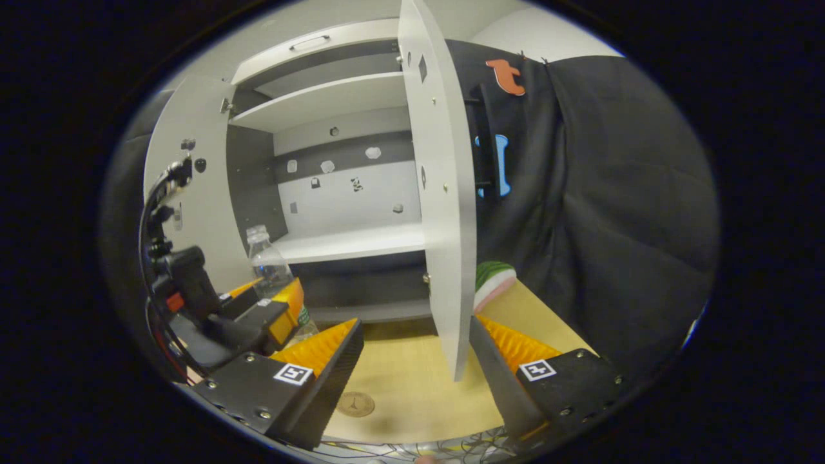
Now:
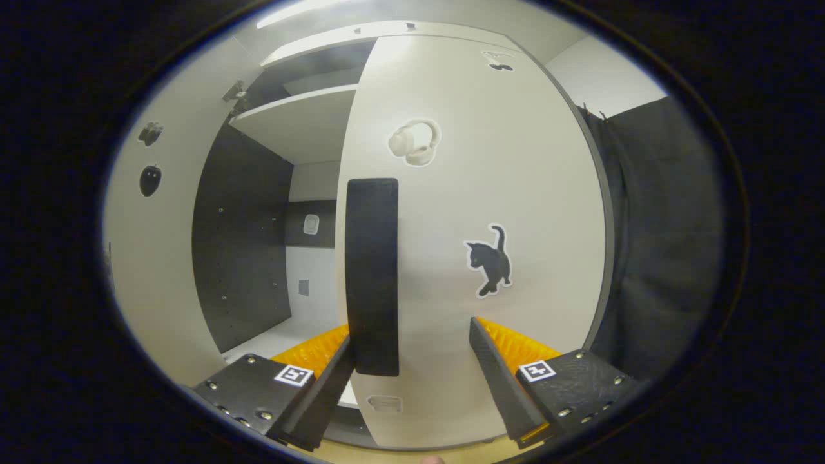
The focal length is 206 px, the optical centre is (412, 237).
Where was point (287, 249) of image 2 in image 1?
[279, 185]
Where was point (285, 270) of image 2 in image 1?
[280, 199]
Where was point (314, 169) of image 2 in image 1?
[289, 133]
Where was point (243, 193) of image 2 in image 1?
[248, 157]
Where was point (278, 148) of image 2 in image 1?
[262, 126]
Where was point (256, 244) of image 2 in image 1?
[260, 185]
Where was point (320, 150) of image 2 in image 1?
[289, 121]
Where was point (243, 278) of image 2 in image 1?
[256, 206]
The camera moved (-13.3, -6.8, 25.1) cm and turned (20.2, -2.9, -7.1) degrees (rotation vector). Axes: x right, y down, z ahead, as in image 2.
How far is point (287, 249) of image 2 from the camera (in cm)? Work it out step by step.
Match in image 1: (279, 185)
Lens distortion: too large to triangulate
Estimated depth ≈ 43.2 cm
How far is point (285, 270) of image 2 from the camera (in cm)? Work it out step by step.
Match in image 1: (280, 199)
Lens distortion: too large to triangulate
Estimated depth ≈ 42.7 cm
